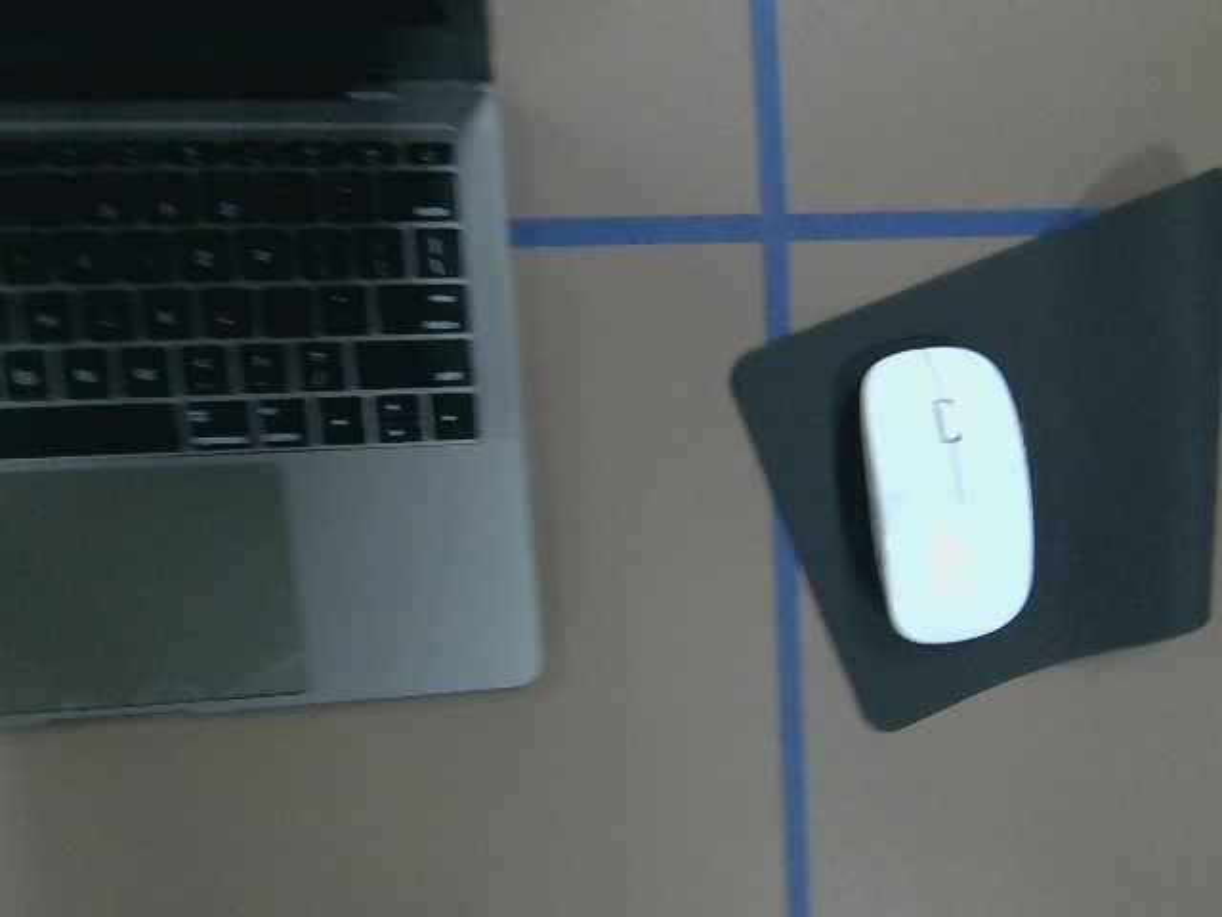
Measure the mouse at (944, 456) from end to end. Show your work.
Physical span ≈ 11.2 cm
Endpoints: (931, 349), (967, 639)
Apparent span = √((967 − 931)² + (639 − 349)²) = 292 px
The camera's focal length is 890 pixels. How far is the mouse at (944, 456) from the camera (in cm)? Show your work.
Distance = focal length × physical span ÷ apparent span = 890 × 11.2 ÷ 292 = 34.1 cm
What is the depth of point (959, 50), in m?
0.36
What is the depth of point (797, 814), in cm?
38.1
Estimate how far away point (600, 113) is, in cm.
34.6
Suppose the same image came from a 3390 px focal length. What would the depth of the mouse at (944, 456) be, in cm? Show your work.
Distance = focal length × physical span ÷ apparent span = 3390 × 11.2 ÷ 292 = 130.0 cm
